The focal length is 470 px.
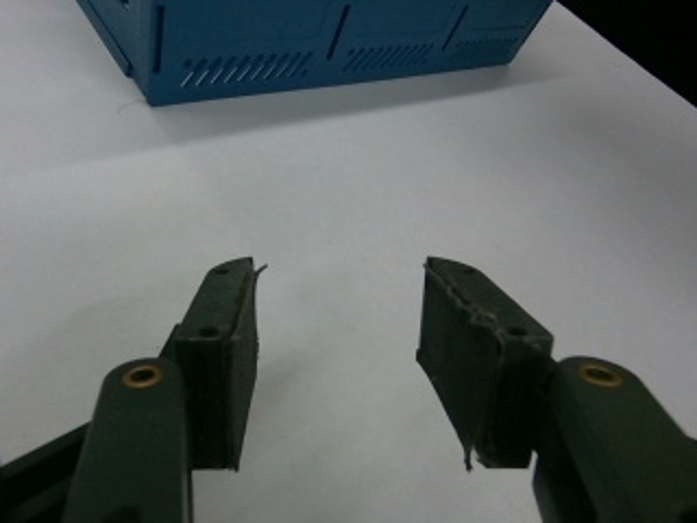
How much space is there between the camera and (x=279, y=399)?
0.433 feet

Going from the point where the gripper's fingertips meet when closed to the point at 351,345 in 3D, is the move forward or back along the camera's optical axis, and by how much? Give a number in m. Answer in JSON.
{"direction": "forward", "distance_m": 0.038}

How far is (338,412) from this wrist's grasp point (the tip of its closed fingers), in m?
0.043

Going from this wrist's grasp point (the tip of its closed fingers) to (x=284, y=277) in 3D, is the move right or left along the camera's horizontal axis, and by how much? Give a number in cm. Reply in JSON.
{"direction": "left", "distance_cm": 2.0}

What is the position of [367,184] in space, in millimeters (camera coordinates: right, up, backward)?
(7, 33, -201)

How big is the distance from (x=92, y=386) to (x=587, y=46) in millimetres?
438

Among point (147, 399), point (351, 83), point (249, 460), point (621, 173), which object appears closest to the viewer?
point (147, 399)

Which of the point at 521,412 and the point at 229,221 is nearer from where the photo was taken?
the point at 521,412

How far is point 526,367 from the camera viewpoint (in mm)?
73

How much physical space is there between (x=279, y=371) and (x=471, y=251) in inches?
3.99

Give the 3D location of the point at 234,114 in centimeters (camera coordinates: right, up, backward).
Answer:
(-4.9, 6.2, -19.7)

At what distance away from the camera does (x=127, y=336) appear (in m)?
0.126

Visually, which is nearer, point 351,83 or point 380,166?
point 380,166

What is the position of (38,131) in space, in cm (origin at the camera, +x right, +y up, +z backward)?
(-10.8, 4.5, -15.4)

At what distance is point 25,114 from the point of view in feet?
0.513

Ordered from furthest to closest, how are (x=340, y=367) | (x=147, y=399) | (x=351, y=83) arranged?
(x=351, y=83) → (x=340, y=367) → (x=147, y=399)

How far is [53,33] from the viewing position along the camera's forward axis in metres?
0.186

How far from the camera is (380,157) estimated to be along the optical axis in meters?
0.215

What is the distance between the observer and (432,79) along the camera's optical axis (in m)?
0.277

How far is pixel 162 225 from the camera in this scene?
0.495ft

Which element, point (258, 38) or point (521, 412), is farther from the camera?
point (258, 38)

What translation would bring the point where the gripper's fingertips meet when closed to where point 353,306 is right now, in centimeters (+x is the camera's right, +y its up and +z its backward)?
(0.3, -0.8, -4.7)

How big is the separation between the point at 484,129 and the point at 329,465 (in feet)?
0.660

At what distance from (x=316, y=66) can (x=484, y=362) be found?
0.591ft

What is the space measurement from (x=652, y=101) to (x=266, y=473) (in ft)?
1.312

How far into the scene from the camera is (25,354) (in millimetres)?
113

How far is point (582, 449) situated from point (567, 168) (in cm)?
24.1
